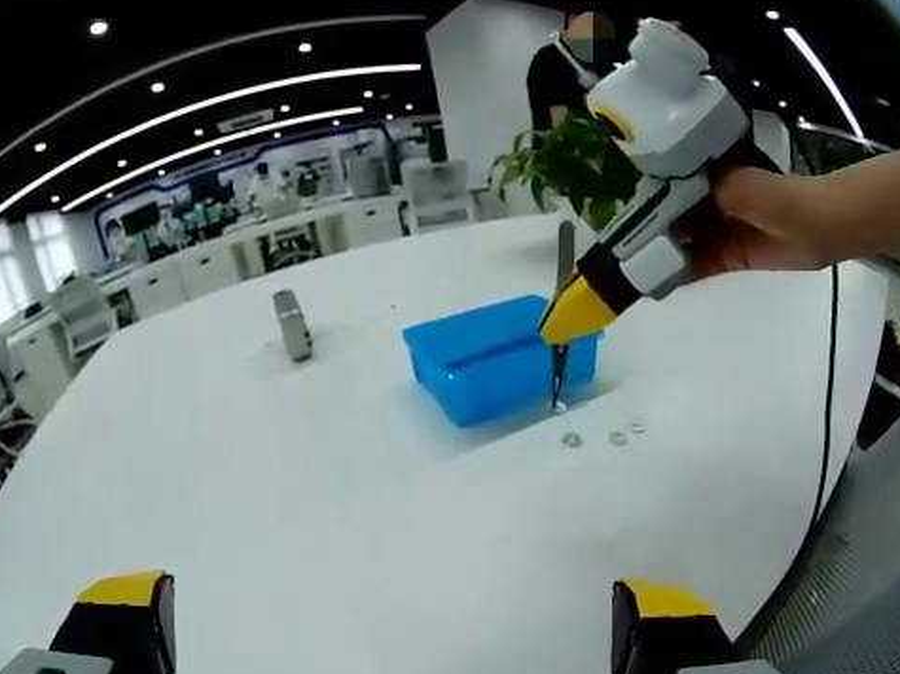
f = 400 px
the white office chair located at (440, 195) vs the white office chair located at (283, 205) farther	the white office chair located at (283, 205)
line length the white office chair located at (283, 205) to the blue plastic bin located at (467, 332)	453 cm
